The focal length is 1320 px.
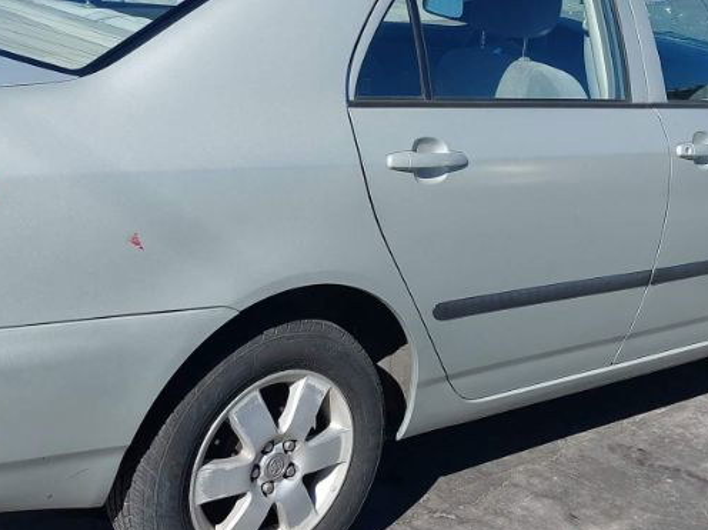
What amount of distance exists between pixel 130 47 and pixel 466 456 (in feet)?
6.22

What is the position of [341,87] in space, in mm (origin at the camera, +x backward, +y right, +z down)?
(-3091, -29, -414)

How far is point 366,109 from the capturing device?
313 cm

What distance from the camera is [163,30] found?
2.90 metres

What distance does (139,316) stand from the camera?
2.74m

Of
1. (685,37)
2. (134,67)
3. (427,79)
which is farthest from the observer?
(685,37)

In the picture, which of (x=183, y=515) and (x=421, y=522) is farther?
(x=421, y=522)

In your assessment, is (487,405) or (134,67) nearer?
(134,67)

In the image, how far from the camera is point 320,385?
124 inches

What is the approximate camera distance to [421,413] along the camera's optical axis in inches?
137

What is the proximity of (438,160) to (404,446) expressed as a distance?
1309mm

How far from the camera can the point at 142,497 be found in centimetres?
294

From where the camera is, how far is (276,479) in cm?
317

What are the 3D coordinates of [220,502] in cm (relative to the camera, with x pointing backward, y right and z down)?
(-317, -32, 57)

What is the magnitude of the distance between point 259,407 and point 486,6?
143 cm

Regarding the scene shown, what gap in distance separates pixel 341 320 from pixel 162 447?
60 centimetres

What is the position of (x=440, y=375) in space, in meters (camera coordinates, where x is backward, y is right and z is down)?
(-3.45, 0.22, 0.28)

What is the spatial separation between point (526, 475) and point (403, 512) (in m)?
0.49

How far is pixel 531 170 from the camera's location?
3.42m

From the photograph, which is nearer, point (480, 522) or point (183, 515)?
point (183, 515)

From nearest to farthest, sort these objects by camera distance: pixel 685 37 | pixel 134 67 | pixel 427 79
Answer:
pixel 134 67 < pixel 427 79 < pixel 685 37

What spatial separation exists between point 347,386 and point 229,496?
15.2 inches

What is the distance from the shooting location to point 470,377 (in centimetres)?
354
